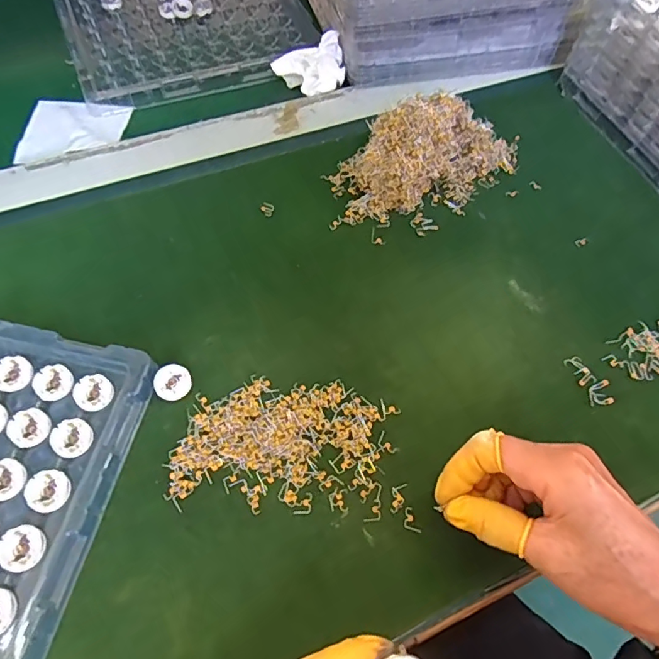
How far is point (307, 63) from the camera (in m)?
0.486
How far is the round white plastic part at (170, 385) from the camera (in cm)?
33.3
